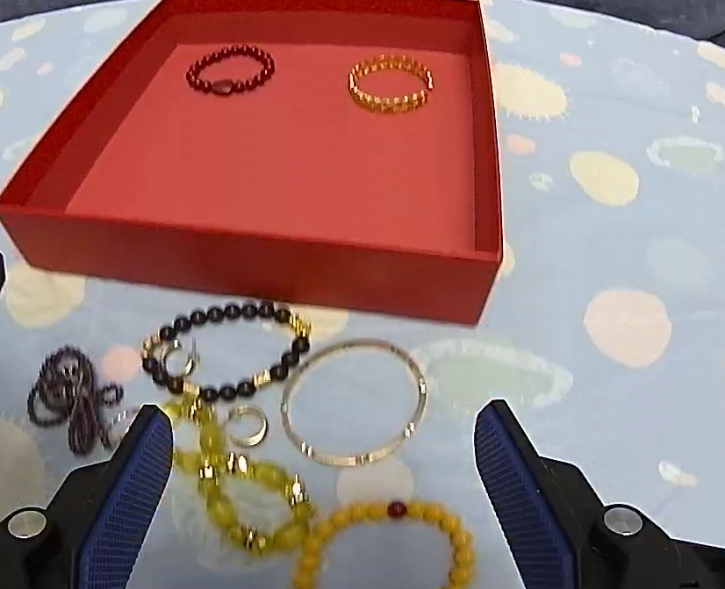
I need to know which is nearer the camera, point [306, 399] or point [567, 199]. point [306, 399]
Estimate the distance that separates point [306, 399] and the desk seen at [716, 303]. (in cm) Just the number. 22.2
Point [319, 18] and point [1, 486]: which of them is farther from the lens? point [319, 18]
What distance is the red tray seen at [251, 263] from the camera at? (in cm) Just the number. 22.8
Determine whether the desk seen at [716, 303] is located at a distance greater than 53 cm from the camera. no
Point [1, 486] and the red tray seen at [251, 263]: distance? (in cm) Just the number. 15.6
